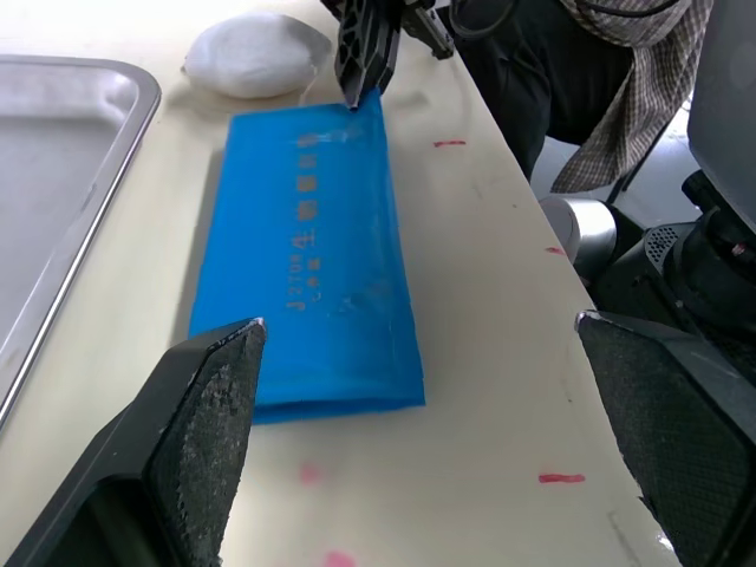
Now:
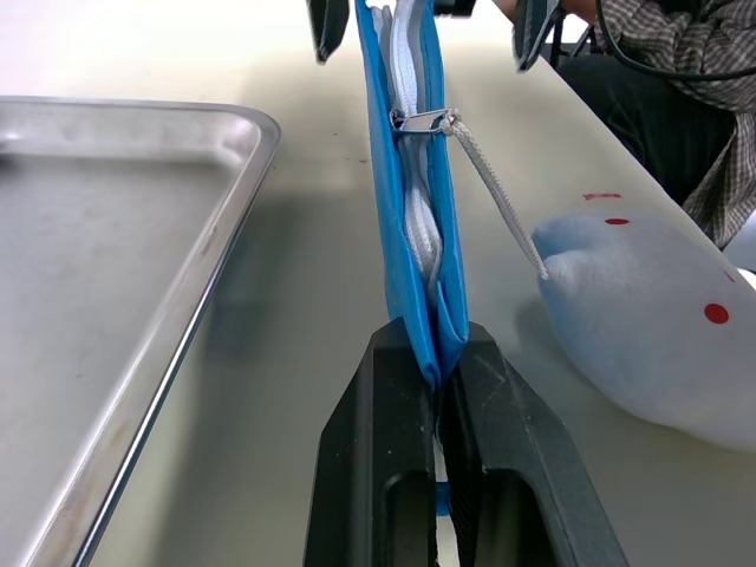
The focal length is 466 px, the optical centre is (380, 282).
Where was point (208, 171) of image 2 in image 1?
[96, 127]
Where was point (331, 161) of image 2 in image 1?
[211, 114]
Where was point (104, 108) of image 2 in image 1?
out of view
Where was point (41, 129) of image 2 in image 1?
out of view
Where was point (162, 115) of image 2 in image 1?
[40, 71]
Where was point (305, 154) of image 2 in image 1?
[187, 107]
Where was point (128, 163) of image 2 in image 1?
[13, 119]
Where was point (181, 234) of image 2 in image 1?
[68, 189]
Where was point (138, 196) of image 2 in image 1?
[26, 153]
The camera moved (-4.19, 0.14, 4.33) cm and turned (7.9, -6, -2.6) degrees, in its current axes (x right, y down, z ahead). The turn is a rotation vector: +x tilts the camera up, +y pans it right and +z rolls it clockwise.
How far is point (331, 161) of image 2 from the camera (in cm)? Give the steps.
Same point in image 1: (211, 114)
Lens distortion: small
Without the rotation = (211, 114) rotated by (-7.9, 6, 2.6) degrees = (276, 182)
Parallax in x = 276 - 331 = -55 px
Pixels from centre = 276 - 380 = -104 px
Depth = (focal length × move right - pixels from centre × move ahead) / parallax = (466 × (-4.19) - (-104) × 4.33) / (-55) = (-1952.54 - (-450.32)) / (-55) = -1502.22 / (-55) = 27.3 cm
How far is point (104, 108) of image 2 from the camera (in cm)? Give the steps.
Same point in image 1: out of view, so can't triangulate
Estimated depth ≈ 25.8 cm
